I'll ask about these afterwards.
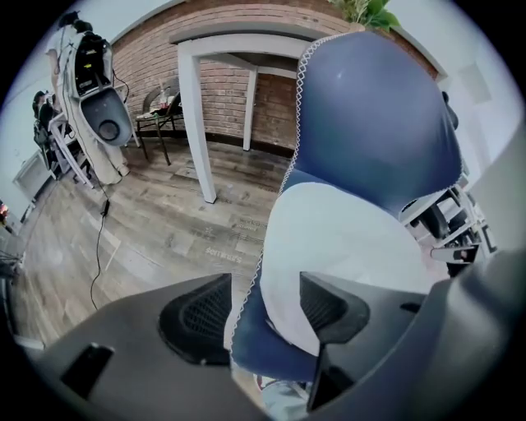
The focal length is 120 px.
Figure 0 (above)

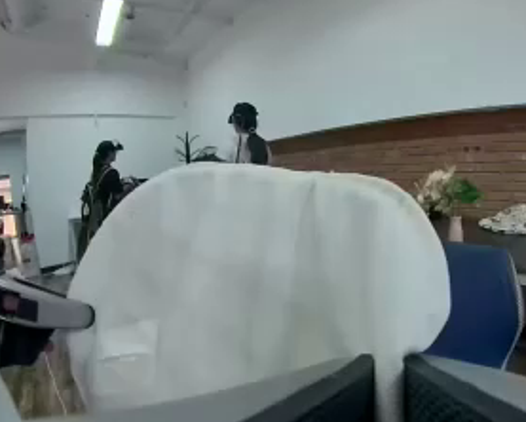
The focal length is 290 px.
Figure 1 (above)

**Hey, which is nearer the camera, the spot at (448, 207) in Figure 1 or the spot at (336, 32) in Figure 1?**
the spot at (448, 207) in Figure 1

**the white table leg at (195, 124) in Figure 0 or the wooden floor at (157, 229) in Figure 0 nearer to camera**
the white table leg

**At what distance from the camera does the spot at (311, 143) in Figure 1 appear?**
2.630 metres

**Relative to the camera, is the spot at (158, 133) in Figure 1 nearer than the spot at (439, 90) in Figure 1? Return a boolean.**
false

